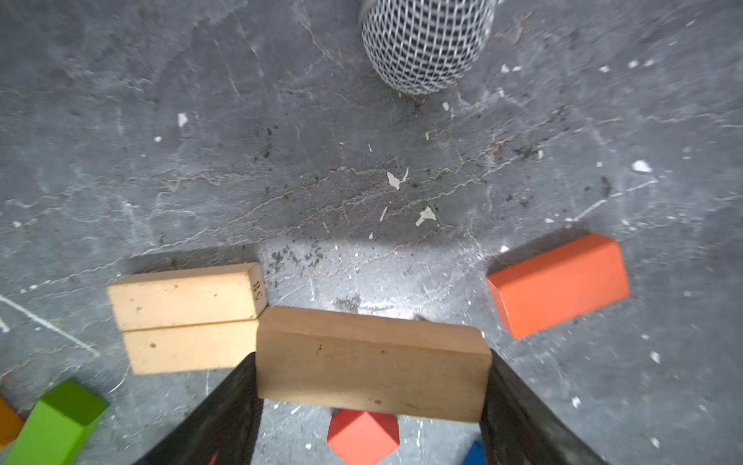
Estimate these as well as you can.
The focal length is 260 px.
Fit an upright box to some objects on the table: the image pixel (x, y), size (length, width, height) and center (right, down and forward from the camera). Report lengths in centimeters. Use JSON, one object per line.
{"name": "orange block", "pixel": [588, 274], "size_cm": [6.2, 3.2, 1.5], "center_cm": [9.4, 2.4, 13.7]}

